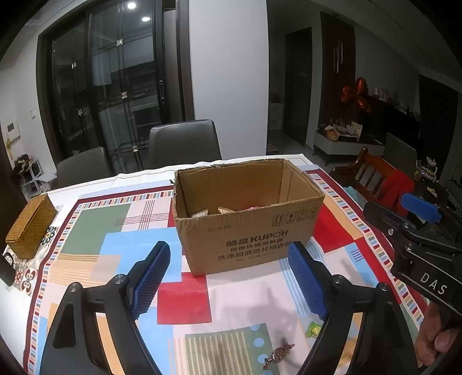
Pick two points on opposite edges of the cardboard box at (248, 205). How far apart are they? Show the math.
Real size: about 20.1 cm
Edge pixels: (241, 163), (258, 264)
Size in the image = sqrt((258 - 241)^2 + (264 - 163)^2) = 102 px
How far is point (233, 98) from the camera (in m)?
1.218
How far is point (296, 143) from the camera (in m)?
2.858
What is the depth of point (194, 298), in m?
0.274
